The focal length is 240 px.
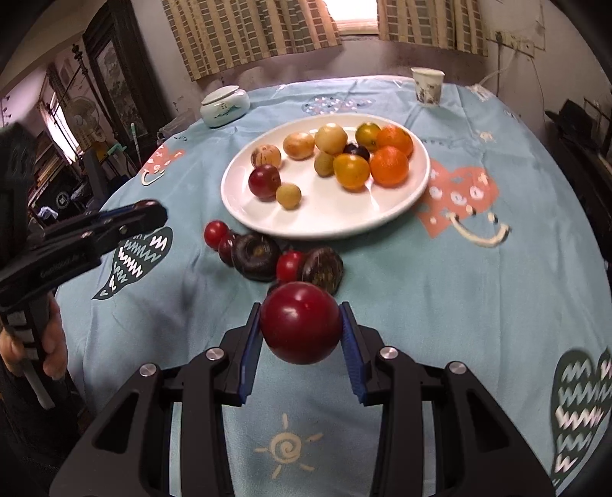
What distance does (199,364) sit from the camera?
6.7 centimetres

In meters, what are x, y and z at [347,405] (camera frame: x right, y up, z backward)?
(0.031, -0.109, -0.137)

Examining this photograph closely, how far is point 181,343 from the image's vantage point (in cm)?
19.0

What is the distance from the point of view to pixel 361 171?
0.232 m

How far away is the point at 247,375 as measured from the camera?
73mm

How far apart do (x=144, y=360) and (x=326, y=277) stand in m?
0.207

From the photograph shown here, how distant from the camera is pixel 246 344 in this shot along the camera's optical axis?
84 millimetres

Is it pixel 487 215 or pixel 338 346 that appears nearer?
pixel 338 346

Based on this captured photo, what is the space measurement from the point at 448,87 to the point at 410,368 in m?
0.667

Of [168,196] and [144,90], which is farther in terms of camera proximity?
[144,90]

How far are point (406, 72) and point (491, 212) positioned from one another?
3.302 ft

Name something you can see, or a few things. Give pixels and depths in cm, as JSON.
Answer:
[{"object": "glossy red plum", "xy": [300, 322], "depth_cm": 9.2}]

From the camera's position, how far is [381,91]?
17.79 inches

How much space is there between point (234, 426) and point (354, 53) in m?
1.266

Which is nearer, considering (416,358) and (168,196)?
(416,358)

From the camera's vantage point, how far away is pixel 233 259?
0.207 m

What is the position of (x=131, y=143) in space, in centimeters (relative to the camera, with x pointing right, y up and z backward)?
(-137.3, 85.1, -136.4)

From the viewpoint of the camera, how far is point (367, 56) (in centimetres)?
78.2
